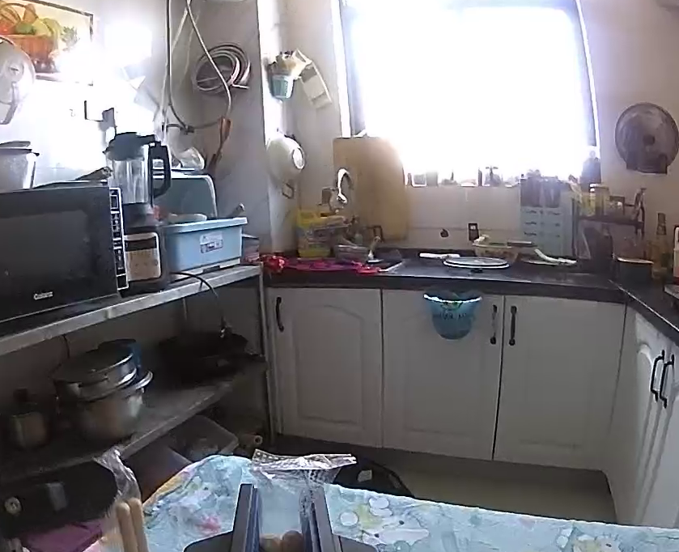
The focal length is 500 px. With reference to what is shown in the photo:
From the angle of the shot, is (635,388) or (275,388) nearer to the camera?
(635,388)

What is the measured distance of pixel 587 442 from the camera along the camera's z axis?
4.855ft

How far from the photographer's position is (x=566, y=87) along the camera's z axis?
1.94 metres

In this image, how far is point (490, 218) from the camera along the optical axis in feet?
6.69

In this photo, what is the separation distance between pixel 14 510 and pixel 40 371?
136.4cm

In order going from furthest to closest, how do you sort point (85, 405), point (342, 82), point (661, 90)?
point (342, 82) > point (661, 90) > point (85, 405)

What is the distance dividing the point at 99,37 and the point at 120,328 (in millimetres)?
1058

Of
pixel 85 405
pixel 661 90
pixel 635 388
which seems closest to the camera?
pixel 85 405

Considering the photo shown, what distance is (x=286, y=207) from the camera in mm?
2186

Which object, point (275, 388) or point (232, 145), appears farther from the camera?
point (232, 145)

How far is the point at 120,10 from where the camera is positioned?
1.54m

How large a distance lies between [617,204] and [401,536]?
5.706ft

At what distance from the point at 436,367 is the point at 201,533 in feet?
3.93

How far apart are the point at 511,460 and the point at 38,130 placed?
1.88m

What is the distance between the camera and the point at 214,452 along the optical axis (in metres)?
1.38

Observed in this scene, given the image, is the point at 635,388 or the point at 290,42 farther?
the point at 290,42

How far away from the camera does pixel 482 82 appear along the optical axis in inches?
81.51

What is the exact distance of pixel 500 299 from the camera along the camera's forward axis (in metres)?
1.53

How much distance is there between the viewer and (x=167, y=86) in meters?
1.82

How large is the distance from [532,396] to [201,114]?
1.65m

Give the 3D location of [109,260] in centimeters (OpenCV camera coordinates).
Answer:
(-51.4, -5.2, 104.4)

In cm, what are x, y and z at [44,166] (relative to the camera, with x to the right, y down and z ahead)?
(-85.5, -37.0, 127.6)

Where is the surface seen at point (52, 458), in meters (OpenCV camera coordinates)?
(-0.682, 0.411, 0.978)
